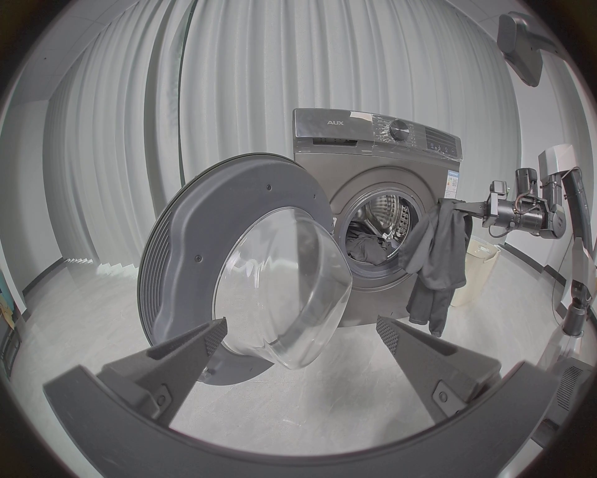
Operator: Which is at a greater distance from the camera, the surface at (x=284, y=326) or the surface at (x=438, y=252)? Tell me briefly.
Robot: The surface at (x=438, y=252), by depth.
Operator: depth from camera for the open door at (x=243, y=261)
Answer in centimetres. Tell me briefly.
Robot: About 19.5cm from the camera.
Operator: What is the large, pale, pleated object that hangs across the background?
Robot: It is a curtain.
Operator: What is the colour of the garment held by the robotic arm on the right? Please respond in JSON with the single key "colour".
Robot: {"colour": "dark grey"}
Operator: Are the camera and the surface at (x=220, y=136) less than 30cm apart?
Robot: No.
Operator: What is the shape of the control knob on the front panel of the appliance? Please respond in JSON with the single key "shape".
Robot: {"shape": "round"}
